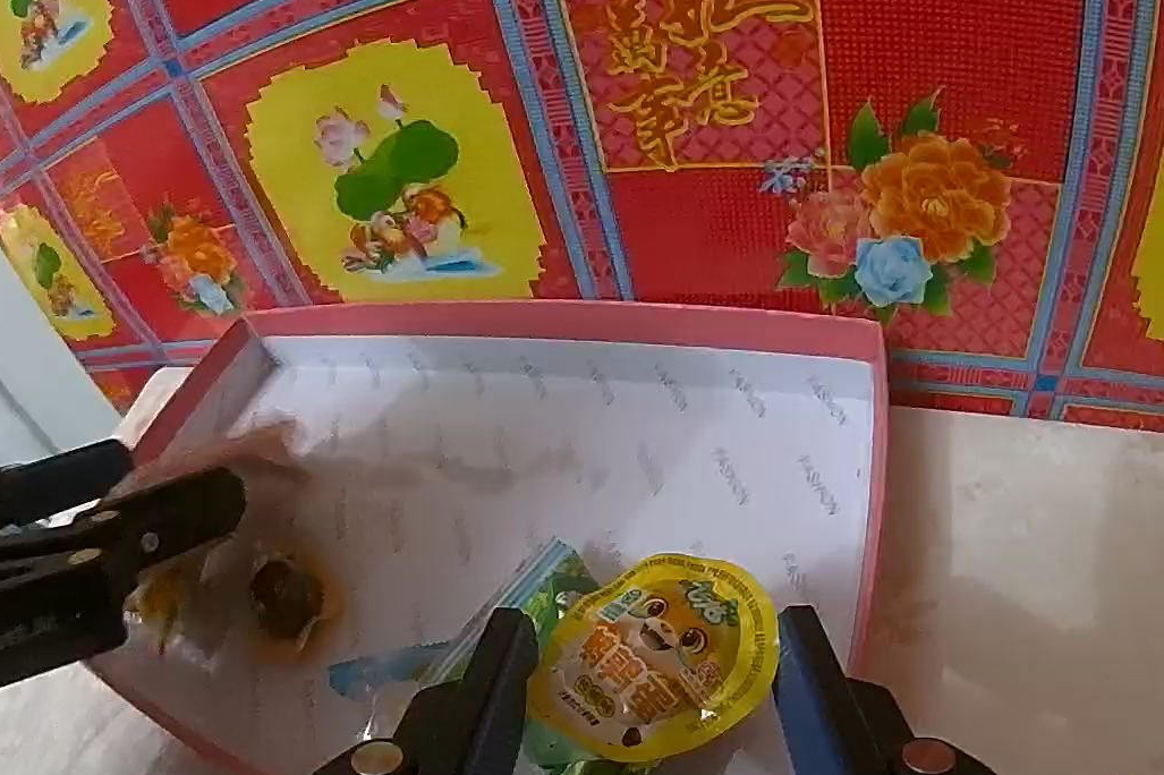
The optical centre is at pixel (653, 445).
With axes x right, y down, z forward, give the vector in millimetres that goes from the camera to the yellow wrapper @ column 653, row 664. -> -1, 36, 111
